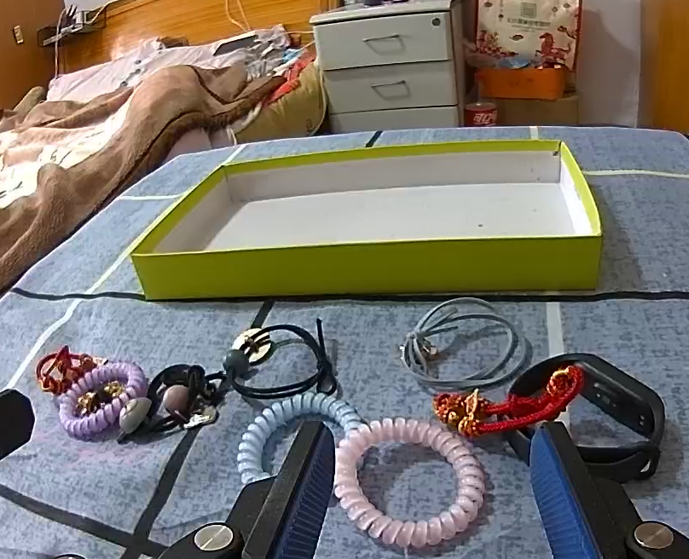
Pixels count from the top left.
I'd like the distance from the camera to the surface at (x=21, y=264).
617 mm
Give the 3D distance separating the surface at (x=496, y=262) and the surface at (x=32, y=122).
1971 mm
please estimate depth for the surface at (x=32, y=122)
1655 mm
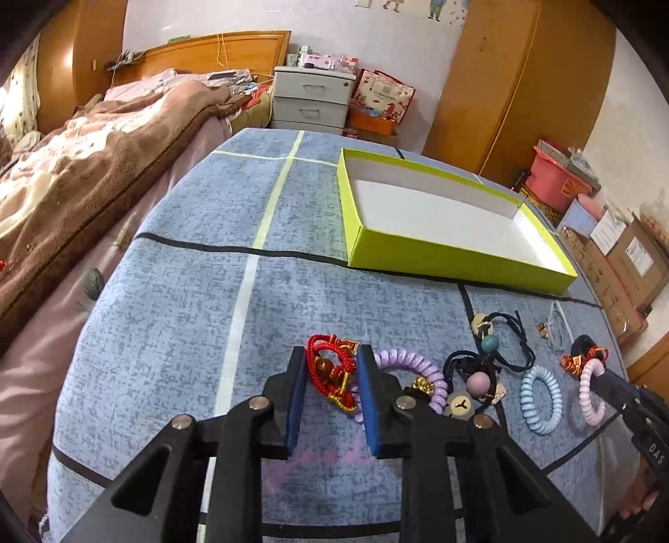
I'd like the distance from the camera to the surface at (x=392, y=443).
64 mm
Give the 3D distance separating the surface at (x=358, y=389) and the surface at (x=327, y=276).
75 mm
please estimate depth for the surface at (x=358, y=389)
117 mm
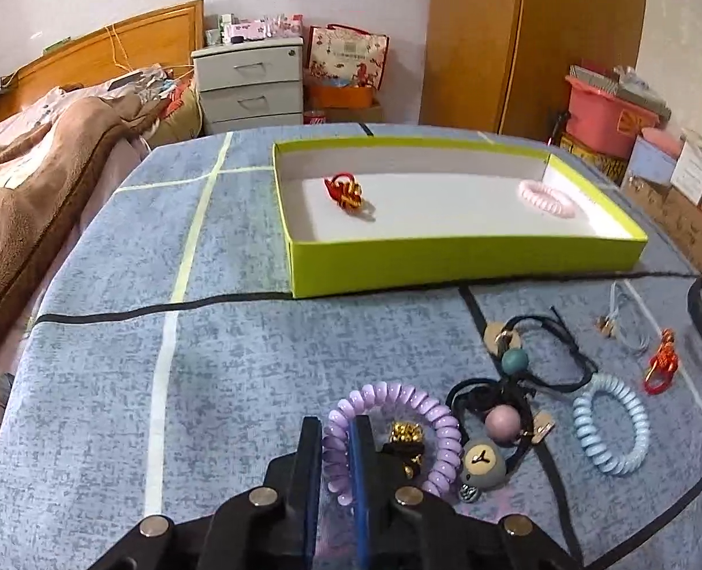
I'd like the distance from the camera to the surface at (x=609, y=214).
250 mm
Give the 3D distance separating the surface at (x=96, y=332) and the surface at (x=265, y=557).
156 mm
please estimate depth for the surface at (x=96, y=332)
151 mm
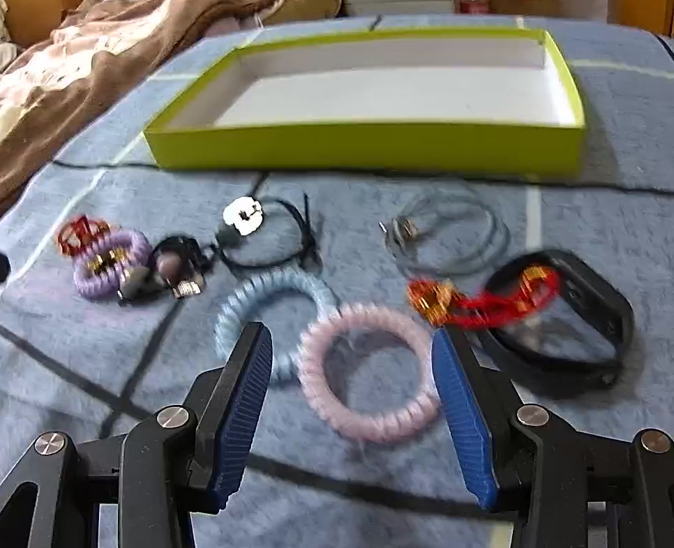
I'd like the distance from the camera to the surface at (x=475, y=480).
75 mm
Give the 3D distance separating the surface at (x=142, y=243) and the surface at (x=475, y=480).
211 mm
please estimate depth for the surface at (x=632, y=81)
252 mm
